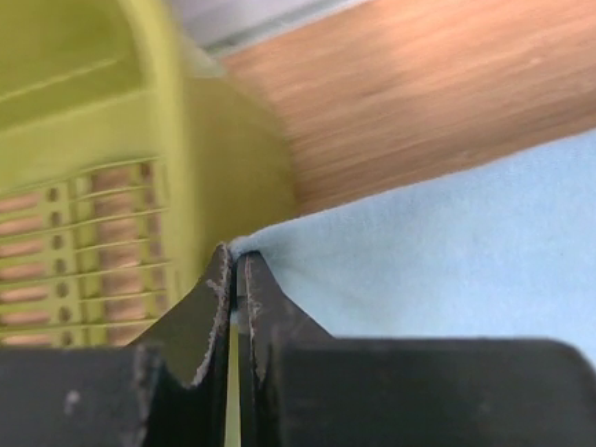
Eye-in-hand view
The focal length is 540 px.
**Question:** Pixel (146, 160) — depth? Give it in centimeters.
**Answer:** 32.6cm

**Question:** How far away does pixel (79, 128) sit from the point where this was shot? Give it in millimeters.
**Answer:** 335mm

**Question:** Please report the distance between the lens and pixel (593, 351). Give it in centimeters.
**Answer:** 25.8cm

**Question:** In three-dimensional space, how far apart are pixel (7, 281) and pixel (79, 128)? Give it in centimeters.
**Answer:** 12.1cm

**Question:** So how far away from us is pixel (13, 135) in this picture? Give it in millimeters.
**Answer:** 349mm

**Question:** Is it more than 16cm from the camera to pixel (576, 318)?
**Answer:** yes

